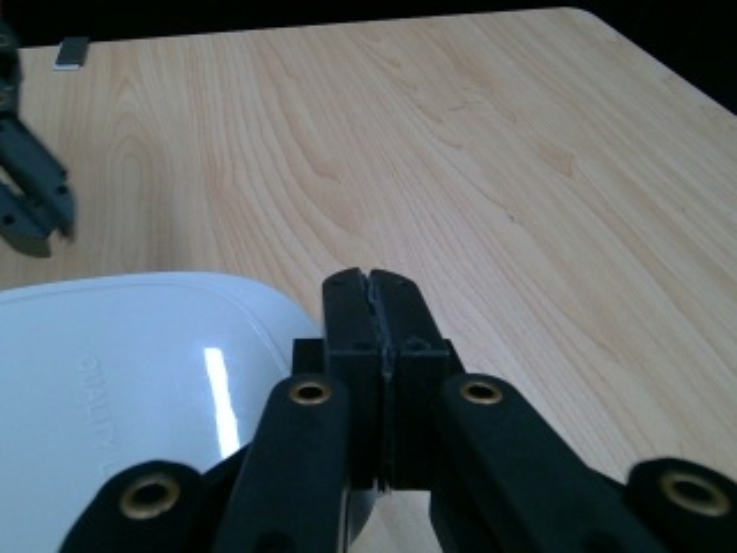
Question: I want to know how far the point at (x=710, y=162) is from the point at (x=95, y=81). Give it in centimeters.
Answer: about 46 centimeters

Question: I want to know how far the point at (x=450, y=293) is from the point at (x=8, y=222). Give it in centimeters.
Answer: about 20 centimeters

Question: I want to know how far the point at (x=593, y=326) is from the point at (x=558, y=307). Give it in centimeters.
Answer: about 2 centimeters

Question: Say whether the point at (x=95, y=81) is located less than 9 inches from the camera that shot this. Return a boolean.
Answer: false

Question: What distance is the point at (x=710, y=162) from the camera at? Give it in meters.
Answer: about 0.38 meters

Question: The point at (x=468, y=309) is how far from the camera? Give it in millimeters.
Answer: about 268 millimeters

